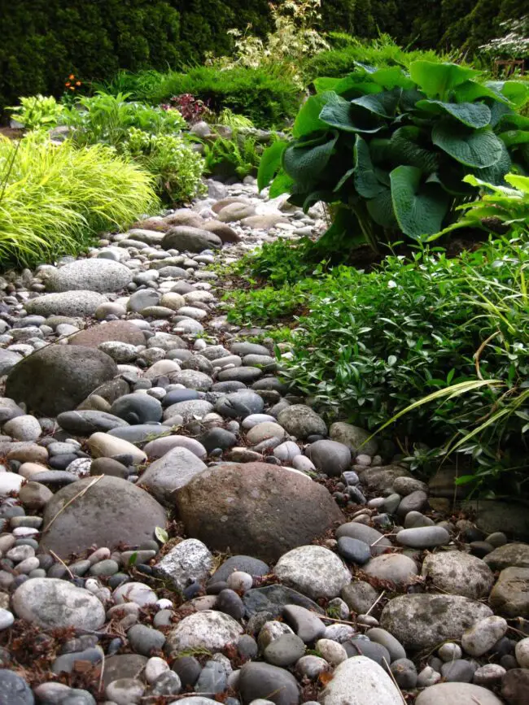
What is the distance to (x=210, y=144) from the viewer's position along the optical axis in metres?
7.87

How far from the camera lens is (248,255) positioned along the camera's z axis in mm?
4652

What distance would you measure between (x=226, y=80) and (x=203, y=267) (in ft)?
16.6

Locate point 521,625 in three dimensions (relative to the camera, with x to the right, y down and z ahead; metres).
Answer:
(0.59, 0.63, 1.63)

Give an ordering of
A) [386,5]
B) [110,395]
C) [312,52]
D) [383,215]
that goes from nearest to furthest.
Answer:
[110,395], [383,215], [312,52], [386,5]

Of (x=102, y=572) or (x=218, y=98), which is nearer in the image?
(x=102, y=572)

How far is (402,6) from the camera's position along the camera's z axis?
14.0 metres

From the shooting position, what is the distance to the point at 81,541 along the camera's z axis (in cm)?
185

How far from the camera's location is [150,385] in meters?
2.91

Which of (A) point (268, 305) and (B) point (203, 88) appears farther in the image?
(B) point (203, 88)

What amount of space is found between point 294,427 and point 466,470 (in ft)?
2.08

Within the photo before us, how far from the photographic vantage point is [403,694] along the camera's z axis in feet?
4.89

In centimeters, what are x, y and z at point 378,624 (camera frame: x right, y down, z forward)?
(27, 65, 170)

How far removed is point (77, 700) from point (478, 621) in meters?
0.91

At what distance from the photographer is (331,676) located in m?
1.47

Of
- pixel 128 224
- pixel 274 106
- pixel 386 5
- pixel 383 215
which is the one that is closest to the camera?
pixel 383 215

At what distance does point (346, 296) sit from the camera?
289 cm

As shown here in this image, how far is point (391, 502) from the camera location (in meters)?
2.16

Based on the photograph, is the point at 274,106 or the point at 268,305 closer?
the point at 268,305

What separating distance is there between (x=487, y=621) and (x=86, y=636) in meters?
0.89

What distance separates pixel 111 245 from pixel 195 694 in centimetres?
411

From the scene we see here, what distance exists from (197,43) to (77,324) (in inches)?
353

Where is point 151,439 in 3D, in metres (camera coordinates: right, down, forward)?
(-0.39, 0.30, 2.47)
